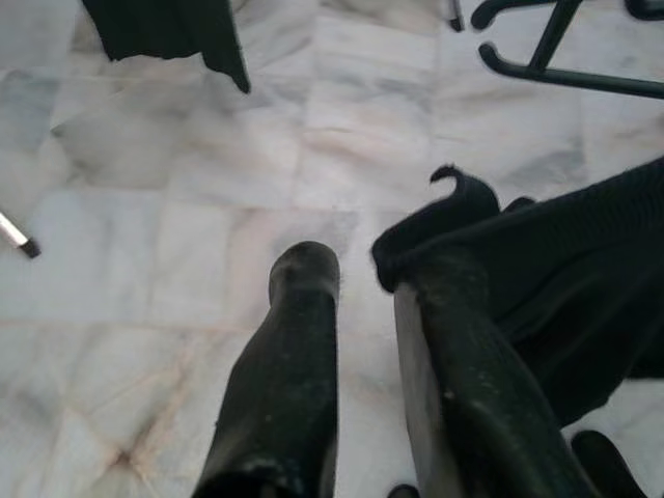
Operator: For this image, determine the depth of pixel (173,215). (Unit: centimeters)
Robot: 83cm.
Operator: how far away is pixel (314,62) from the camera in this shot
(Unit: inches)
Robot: 38in.
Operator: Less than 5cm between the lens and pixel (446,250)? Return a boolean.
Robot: False
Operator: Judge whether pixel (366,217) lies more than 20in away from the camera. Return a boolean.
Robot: True
